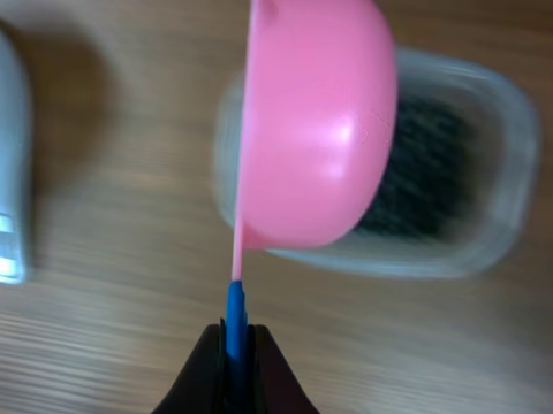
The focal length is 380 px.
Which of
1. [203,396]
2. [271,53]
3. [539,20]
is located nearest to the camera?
[203,396]

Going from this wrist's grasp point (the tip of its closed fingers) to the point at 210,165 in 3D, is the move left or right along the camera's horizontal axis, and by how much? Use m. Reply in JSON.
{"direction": "left", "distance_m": 0.042}

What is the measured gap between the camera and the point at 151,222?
293 millimetres

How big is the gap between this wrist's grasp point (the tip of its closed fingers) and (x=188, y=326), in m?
0.228

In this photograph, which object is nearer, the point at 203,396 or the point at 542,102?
the point at 203,396

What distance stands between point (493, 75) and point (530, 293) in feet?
0.529

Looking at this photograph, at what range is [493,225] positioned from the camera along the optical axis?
0.943 feet

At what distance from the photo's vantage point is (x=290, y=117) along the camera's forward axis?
88mm

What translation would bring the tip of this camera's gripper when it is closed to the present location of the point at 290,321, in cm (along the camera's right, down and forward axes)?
(2.1, 5.7, 20.7)

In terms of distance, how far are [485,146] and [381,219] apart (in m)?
0.087

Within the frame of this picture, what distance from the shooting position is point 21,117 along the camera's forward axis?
0.266m

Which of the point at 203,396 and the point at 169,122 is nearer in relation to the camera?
the point at 203,396

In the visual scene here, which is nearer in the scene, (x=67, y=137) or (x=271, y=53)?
(x=271, y=53)

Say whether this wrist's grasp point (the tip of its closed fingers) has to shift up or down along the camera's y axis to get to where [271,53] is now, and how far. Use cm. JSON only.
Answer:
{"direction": "up", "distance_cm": 7.1}

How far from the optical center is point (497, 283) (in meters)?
0.294

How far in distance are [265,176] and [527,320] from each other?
29.5 cm

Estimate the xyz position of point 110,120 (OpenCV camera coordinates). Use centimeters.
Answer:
(-13.2, -6.9, 28.3)

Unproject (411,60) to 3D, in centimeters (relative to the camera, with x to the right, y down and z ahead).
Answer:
(9.4, -10.3, 27.2)

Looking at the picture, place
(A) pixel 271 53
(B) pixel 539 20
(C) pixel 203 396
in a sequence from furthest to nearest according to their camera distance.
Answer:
(B) pixel 539 20, (A) pixel 271 53, (C) pixel 203 396

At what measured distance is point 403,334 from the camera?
0.988ft

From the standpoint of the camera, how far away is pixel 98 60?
277 millimetres

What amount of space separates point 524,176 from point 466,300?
0.326ft

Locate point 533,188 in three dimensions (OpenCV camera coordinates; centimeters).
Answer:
(18.2, -1.4, 28.4)

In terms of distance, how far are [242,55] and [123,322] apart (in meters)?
0.237

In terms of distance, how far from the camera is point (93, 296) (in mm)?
302

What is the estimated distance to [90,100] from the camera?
28.1cm

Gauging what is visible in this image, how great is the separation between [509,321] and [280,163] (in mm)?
287
